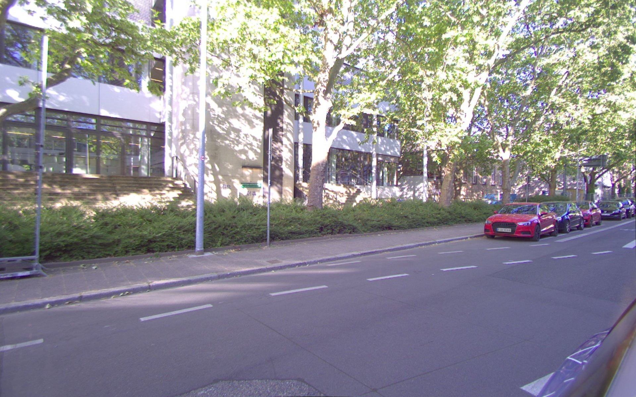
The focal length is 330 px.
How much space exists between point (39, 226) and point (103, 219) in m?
1.27

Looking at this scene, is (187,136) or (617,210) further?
(617,210)

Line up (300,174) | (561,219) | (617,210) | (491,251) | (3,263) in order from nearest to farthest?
1. (3,263)
2. (491,251)
3. (561,219)
4. (300,174)
5. (617,210)

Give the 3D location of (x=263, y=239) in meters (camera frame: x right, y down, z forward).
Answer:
(-1.45, 1.24, 9.47)

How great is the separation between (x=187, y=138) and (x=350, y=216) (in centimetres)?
950

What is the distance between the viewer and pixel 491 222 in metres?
12.7

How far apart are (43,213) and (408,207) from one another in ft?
43.1

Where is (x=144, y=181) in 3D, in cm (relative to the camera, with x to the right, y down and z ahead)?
(-775, -59, 1508)

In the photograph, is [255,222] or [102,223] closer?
[102,223]

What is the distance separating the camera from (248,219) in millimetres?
9693

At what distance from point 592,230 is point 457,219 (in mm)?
6068

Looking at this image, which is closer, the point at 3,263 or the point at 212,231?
the point at 3,263

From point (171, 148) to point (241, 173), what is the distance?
12.0ft

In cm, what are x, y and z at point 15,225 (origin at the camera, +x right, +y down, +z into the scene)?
(-611, 61, 672)

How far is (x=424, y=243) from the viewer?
1101cm

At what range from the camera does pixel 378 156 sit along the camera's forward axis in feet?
107

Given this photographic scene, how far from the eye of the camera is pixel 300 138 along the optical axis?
21.5 meters

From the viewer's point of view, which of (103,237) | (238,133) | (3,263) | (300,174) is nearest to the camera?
(3,263)

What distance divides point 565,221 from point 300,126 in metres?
14.9

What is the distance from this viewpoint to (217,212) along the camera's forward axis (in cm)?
1003

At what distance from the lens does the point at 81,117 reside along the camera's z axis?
69.3ft

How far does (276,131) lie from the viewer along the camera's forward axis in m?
19.1

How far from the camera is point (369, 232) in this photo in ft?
40.0
